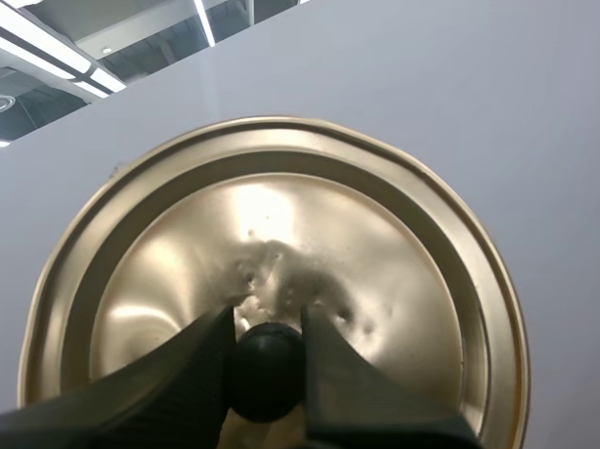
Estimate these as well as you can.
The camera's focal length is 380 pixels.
Comparing pixel x=564, y=64 with the lid at x=380, y=258, the object at greater depth is pixel x=564, y=64.
Pixel x=568, y=313 is at a depth of 40.6 cm.
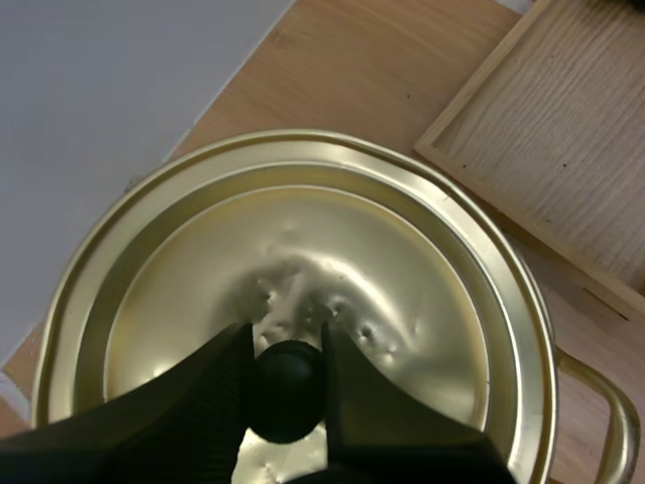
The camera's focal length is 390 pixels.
Comparing pixel x=545, y=139 with the lid at x=403, y=273, the object at greater depth is pixel x=545, y=139.
Pixel x=533, y=100 is at a depth of 24.4 cm.
